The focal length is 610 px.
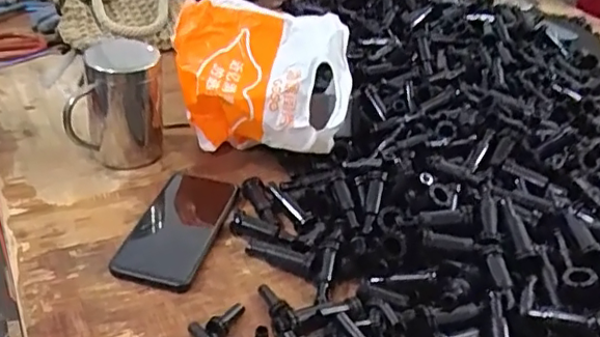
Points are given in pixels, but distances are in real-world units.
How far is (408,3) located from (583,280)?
2.068 ft

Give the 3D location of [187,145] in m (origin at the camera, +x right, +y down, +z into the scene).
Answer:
(-0.129, -0.026, 0.697)

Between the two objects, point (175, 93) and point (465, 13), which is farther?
point (465, 13)

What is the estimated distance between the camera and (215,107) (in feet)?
2.157

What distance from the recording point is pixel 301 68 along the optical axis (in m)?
0.624

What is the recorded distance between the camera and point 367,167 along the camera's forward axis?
612 mm

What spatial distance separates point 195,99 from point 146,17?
413 mm

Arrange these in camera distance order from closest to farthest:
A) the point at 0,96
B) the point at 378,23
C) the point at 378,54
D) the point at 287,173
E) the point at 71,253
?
the point at 71,253 < the point at 287,173 < the point at 0,96 < the point at 378,54 < the point at 378,23

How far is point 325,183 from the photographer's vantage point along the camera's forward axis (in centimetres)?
62.4

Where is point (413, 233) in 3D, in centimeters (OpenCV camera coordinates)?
(9.7, 5.6, 53.3)

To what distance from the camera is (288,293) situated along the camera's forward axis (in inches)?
20.92

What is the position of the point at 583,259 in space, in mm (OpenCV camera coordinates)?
(229, 74, 509)

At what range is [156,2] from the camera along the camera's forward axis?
973 millimetres

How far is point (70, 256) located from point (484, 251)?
36.1 centimetres

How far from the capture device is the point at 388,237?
1.767ft

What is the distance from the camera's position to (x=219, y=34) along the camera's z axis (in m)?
0.652

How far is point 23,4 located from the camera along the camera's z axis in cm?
97.5

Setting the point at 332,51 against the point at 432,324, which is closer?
the point at 432,324

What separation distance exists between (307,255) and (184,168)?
20.7cm

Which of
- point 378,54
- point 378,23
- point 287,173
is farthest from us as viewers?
point 378,23

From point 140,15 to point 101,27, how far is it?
103 mm

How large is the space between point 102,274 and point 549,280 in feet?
1.238

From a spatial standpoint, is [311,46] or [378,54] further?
[378,54]
